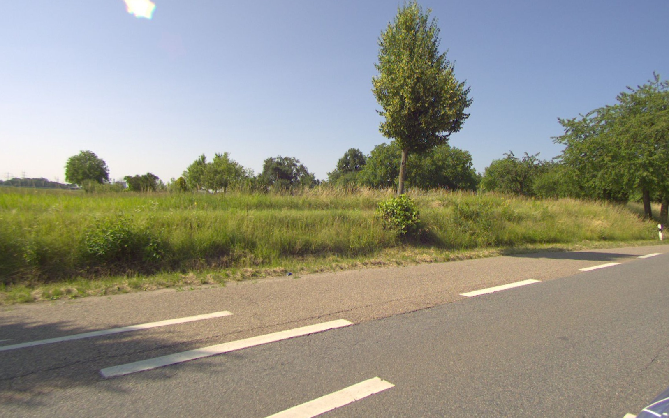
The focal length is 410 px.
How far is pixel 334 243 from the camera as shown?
1278cm

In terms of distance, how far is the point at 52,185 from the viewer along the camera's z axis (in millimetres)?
13775

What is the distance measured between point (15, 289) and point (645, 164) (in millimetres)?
35674

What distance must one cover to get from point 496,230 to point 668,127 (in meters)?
19.4

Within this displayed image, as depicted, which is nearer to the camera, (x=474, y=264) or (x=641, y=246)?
(x=474, y=264)

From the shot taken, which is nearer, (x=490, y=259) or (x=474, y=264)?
(x=474, y=264)

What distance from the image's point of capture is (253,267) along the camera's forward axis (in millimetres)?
10199

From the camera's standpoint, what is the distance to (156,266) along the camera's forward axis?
31.2 feet

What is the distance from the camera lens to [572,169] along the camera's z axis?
32.5 metres

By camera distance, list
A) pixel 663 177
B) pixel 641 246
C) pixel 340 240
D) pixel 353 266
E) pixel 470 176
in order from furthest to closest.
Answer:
pixel 470 176
pixel 663 177
pixel 641 246
pixel 340 240
pixel 353 266

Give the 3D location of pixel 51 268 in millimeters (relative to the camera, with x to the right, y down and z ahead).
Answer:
(-5842, 1183, 8331)

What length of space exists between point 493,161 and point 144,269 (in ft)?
219

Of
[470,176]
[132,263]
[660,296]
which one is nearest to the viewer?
[660,296]

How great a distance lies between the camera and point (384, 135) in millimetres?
14647

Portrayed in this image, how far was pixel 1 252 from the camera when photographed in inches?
323

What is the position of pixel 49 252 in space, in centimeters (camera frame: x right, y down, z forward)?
(-596, 89, 847)

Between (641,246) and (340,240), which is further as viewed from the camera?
(641,246)

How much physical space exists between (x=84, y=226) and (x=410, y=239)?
1044 centimetres

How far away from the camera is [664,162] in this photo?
28.6 meters

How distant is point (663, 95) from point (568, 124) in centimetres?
660

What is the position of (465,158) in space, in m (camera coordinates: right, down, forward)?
(24.72, -9.23, 77.52)

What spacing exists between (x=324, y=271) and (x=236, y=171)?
4089cm

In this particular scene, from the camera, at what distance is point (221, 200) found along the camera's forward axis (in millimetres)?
18047
